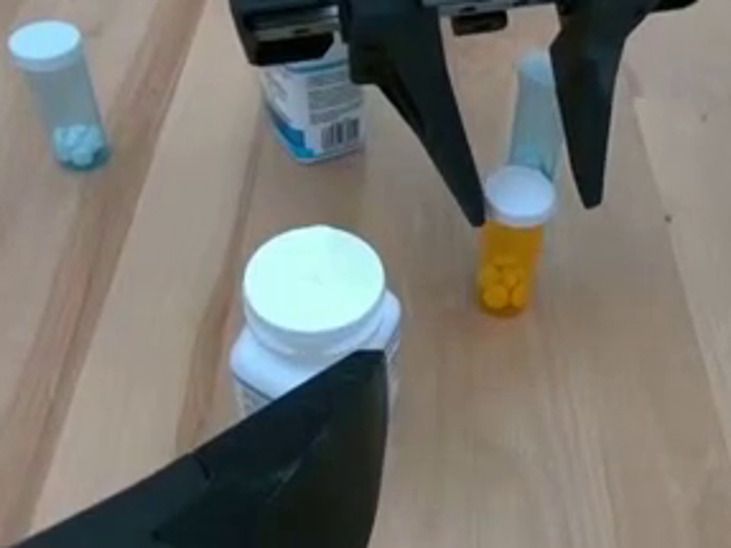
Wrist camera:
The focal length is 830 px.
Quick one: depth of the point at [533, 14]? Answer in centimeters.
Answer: 47.8
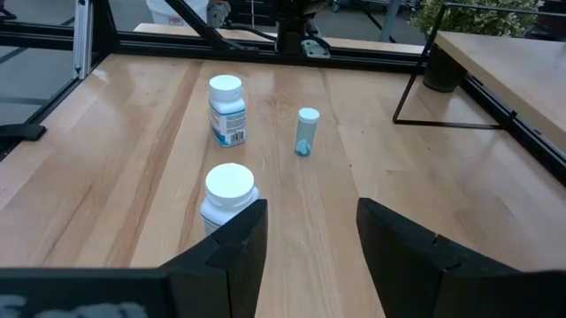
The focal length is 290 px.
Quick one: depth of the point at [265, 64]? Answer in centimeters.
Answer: 59.2
